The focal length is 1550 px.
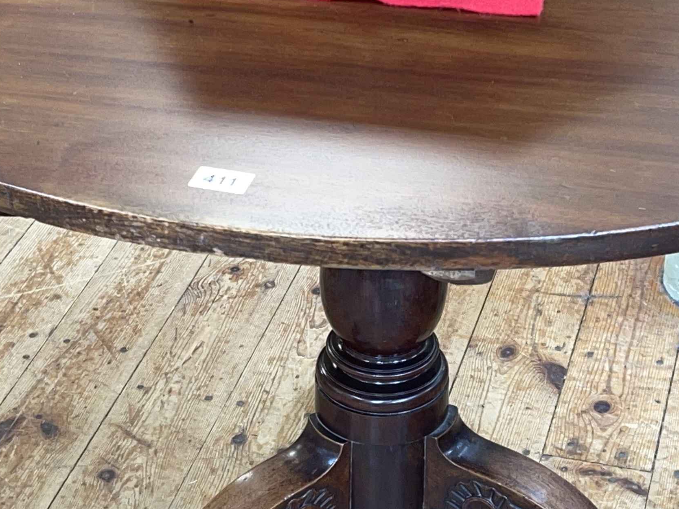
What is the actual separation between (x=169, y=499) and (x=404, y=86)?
0.92 metres

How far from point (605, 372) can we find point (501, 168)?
3.66 feet

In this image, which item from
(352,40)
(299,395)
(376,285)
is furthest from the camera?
(299,395)

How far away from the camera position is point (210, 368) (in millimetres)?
2026

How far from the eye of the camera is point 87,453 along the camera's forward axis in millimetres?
1889

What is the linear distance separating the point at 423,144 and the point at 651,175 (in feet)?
0.46

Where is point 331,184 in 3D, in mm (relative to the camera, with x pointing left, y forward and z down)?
(4, 926, -41)

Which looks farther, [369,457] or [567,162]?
[369,457]

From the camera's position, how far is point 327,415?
4.61 ft

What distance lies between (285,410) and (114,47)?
95 cm

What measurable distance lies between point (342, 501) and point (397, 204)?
1.91 ft

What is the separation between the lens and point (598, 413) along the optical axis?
194cm

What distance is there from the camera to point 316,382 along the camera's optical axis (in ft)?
4.58

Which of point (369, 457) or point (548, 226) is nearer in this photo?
point (548, 226)

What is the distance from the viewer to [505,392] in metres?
1.98

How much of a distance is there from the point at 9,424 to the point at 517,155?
114 cm

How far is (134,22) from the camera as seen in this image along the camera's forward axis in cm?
110

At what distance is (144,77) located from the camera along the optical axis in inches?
40.7

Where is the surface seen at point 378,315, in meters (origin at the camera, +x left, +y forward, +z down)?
(-0.03, 1.31, 0.05)

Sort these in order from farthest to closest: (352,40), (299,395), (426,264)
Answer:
(299,395), (352,40), (426,264)

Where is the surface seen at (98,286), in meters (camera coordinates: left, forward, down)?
(0.34, 2.19, 0.04)

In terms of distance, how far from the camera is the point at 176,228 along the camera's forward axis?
2.94 ft

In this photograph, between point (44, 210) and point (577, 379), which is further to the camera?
point (577, 379)
